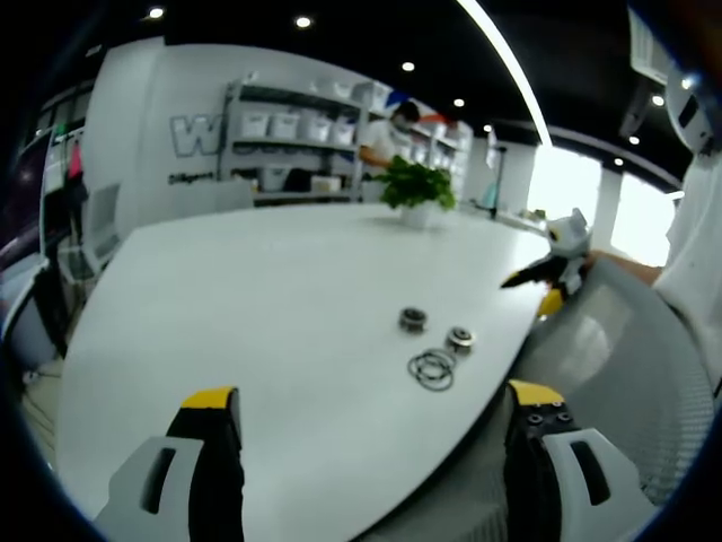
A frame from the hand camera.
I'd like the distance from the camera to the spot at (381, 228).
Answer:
90.6cm
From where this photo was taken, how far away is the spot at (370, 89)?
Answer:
215.9cm
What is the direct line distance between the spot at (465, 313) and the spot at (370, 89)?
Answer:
283.8cm
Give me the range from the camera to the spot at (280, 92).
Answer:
169.3cm
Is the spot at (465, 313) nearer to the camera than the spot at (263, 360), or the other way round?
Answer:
the spot at (263, 360)
